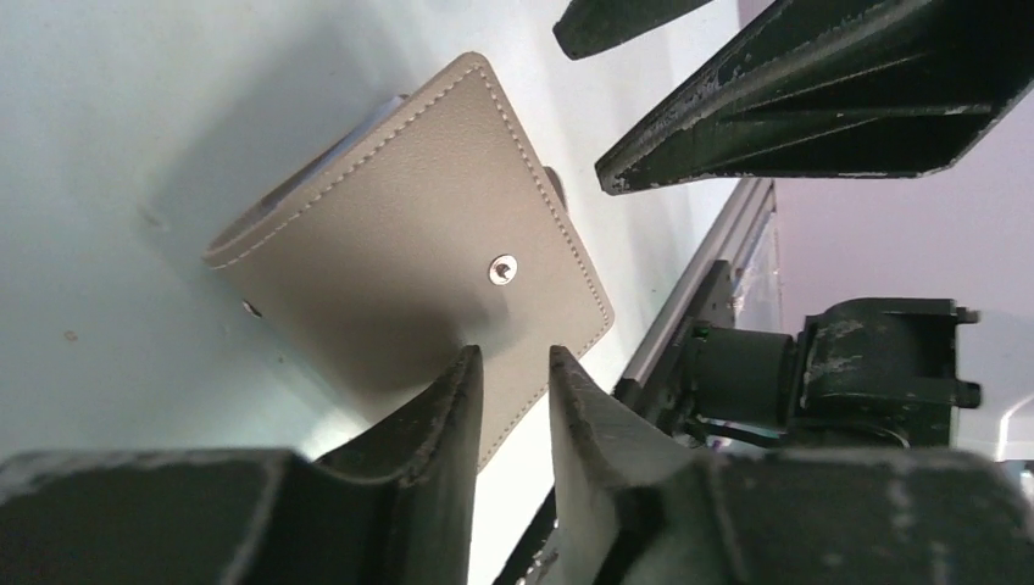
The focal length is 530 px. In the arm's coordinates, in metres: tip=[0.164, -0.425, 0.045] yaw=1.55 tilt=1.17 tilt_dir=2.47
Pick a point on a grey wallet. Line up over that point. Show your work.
Grey wallet: at (407, 256)
Spot straight below the gripper: (498, 354)
Gap right in the image ≈ -0.031 m
Gap up in the image ≈ 0.028 m
Image right, in the arm's axes = (cos(yaw), sin(yaw)) = (cos(1.55), sin(1.55)) = (0.021, 1.000)
Image up, in the arm's axes = (-sin(yaw), cos(yaw)) = (-1.000, 0.021)
Move = gap right · image right + gap up · image up = -0.031 · (0.021, 1.000) + 0.028 · (-1.000, 0.021) = (-0.029, -0.030) m
New position = tip + move = (0.164, -0.425) + (-0.029, -0.030) = (0.135, -0.455) m
Length of the move = √((-0.029)² + (-0.030)²) = 0.042 m
Lined up before moving (within 0.02 m)? 0.042 ≥ 0.02, so no
